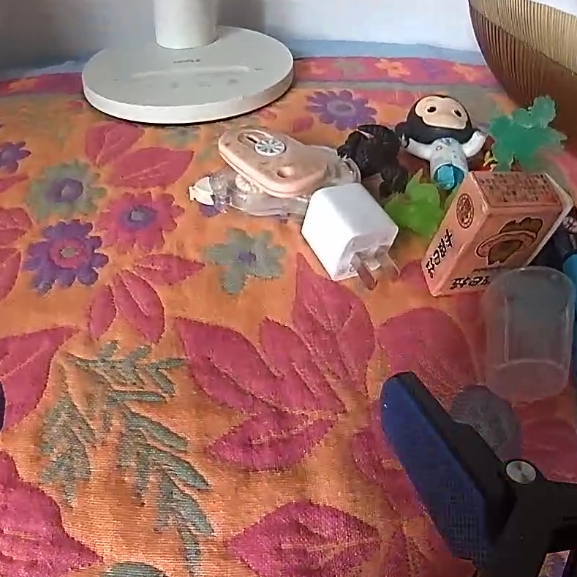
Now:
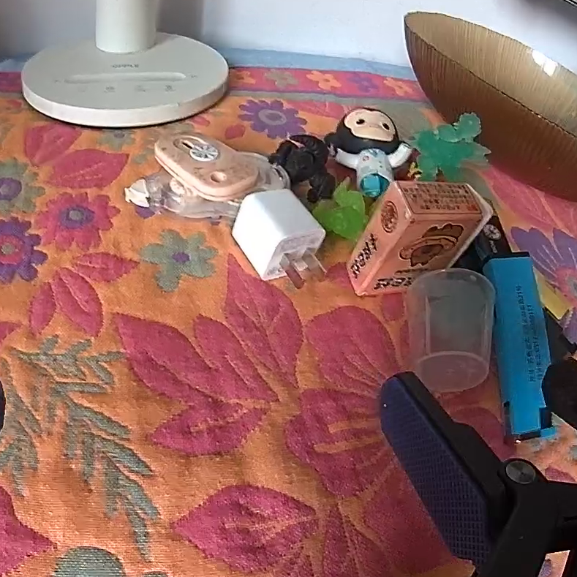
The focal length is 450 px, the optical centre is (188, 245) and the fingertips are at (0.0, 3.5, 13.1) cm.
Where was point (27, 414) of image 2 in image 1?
[81, 423]
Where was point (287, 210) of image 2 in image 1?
[357, 206]
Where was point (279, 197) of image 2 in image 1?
[349, 191]
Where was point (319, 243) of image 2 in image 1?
[392, 241]
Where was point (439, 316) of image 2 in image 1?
[517, 318]
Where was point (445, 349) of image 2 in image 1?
[524, 355]
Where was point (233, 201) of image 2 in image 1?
[302, 197]
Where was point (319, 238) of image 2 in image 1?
[391, 234]
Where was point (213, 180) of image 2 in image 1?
[280, 176]
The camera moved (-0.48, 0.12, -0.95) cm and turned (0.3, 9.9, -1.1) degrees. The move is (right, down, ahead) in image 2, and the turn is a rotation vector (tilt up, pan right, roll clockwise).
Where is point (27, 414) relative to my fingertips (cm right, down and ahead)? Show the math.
In image 1: (81, 423)
Lens distortion: too large to triangulate
Depth ≈ 14.0 cm
Right of the camera ≈ -5.5 cm
Down from the camera ≈ 5.8 cm
From the fingertips = (right, down, depth) − fingertips = (-5.5, 5.8, 14.0) − (0.0, 3.5, 13.1) = (-5.5, 2.3, 0.9) cm
If I closed now, would that point be between the fingertips? no
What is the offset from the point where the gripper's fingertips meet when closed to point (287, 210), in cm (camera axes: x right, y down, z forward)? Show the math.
In image 1: (357, 206)
Lens distortion: too large to triangulate
Depth ≈ 18.6 cm
Right of the camera = (x − centre x) × depth / focal length = (287 − 188) × 18.6 / 450 = 4.1 cm
Down from the camera = (y − centre y) × depth / focal length = (210 − 245) × 18.6 / 450 = -1.4 cm
From the fingertips = (right, down, depth) − fingertips = (4.1, -1.4, 18.6) − (0.0, 3.5, 13.1) = (4.1, -4.9, 5.5) cm
If I closed now, would that point be between the fingertips? no
